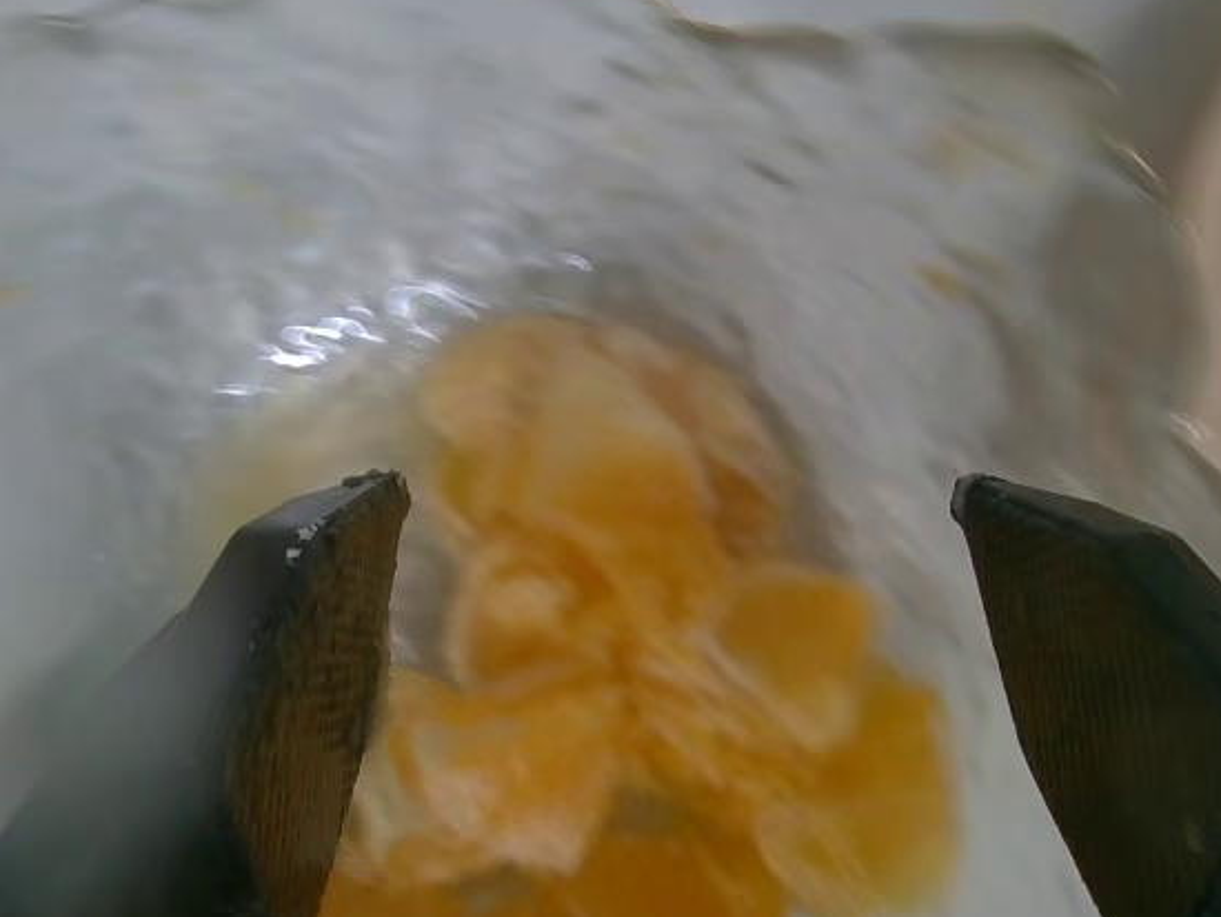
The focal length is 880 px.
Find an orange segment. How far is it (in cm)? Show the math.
Pixel: (791, 642)
Edge pixels: (713, 636), (860, 671)
Span in pixels = sqrt((860 - 713)^2 + (671 - 636)^2) = 151 px
True span: about 2.2 cm
Distance = focal length * true span / span in pixels = 880 * 2.2 / 151 = 12.8 cm
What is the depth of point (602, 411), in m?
0.14
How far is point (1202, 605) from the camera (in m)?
0.07
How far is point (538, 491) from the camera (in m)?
0.14
